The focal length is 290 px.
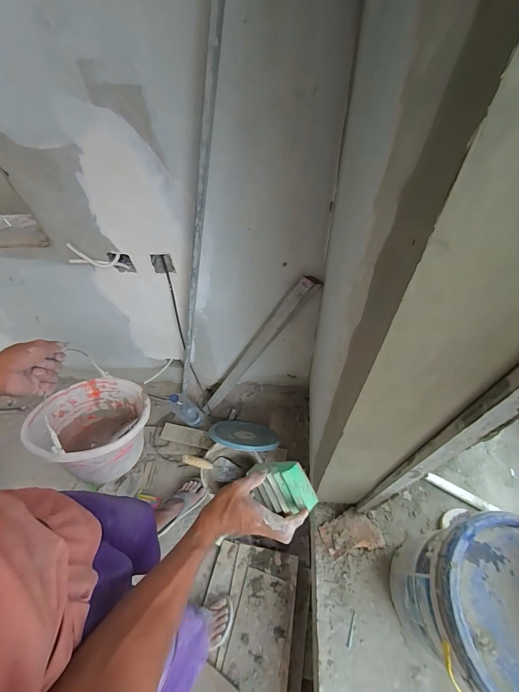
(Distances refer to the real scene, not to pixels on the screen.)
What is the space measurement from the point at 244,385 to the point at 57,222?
3.092 ft

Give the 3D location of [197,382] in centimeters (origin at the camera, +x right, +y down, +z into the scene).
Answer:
(-28.7, 16.9, 133.6)

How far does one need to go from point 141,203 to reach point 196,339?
50.0 centimetres

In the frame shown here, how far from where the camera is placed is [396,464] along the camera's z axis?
21.42 inches

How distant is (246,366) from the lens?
1066 millimetres

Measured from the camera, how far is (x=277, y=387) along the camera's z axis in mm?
1327

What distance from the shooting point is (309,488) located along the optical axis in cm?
48.4

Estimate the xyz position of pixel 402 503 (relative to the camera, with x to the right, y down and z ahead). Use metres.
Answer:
(0.441, 0.483, 0.883)

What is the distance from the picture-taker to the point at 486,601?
0.485 metres

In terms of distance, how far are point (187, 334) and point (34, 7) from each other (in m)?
0.696

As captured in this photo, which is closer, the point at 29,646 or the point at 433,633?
the point at 29,646

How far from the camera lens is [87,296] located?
92.6cm

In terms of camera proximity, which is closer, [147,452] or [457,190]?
[457,190]

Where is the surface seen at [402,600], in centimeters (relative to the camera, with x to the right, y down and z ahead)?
(33.5, 59.6, 67.3)

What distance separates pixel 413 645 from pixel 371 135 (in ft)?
3.657

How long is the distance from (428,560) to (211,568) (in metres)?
0.786

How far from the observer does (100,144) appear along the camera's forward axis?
56.9cm

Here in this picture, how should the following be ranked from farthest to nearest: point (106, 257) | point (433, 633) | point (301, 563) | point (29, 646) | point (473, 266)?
point (301, 563) → point (106, 257) → point (433, 633) → point (29, 646) → point (473, 266)

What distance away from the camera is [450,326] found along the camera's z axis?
25.5 cm

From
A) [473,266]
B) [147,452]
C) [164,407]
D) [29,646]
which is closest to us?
[473,266]

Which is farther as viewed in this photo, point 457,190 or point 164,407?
point 164,407

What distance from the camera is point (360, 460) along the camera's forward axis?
22.43 inches

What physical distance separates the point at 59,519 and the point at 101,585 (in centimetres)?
10.7
